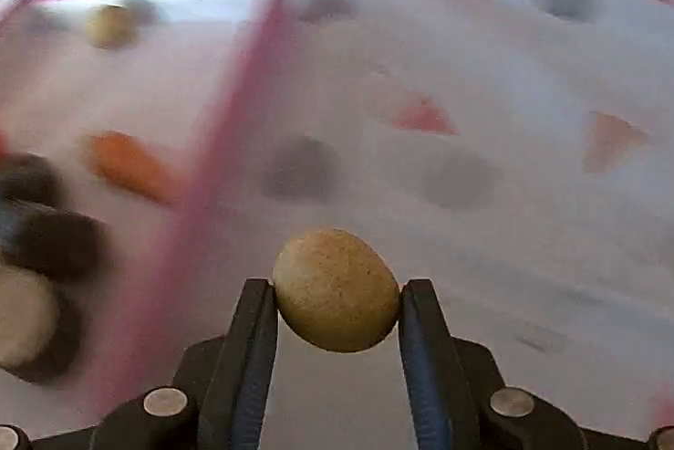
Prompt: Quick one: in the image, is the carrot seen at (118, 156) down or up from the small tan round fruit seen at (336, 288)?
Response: up

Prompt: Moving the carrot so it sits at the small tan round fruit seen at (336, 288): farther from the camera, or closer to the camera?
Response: closer

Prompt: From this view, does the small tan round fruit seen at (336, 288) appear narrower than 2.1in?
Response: yes

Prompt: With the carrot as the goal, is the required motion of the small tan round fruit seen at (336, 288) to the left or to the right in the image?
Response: left

